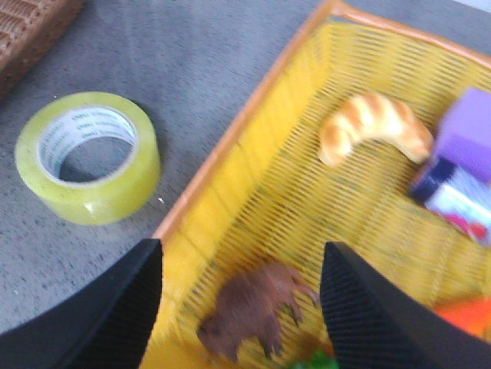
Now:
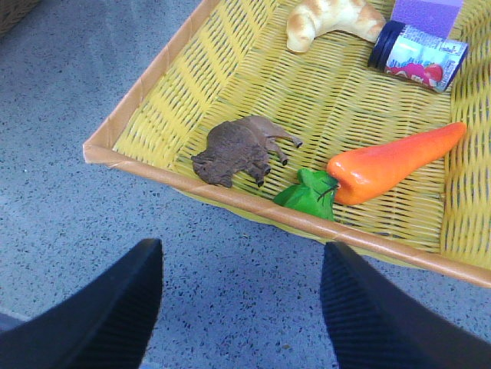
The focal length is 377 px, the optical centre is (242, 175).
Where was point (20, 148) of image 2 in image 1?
[12, 261]
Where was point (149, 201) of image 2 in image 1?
hidden
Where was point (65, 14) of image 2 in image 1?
[75, 72]
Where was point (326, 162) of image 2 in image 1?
hidden
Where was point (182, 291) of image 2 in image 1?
out of view
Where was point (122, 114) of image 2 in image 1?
hidden
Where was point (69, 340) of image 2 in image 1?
on the gripper
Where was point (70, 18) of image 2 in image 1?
[80, 79]
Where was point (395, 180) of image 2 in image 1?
out of view
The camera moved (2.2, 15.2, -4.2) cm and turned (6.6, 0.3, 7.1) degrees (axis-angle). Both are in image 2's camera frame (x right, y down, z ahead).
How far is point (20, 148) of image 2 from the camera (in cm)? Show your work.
Match in image 1: (12, 261)
Lens distortion: small
Corrected for the turn = (12, 261) rotated by (-6.6, -0.3, -7.1) degrees = (16, 338)
Shift in y = 338 - 148 = 190 px
Pixels from centre = 338 - 175 = 163 px
Depth = (focal length * move down - pixels from centre * move ahead) / shift = (377 * 15.2 - 163 * (-4.2)) / 190 = (5730.4 - (-684.6)) / 190 = 6415 / 190 = 33.8 cm
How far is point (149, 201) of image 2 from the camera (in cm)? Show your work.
Match in image 1: hidden, so can't triangulate
Depth by eye: about 31.4 cm
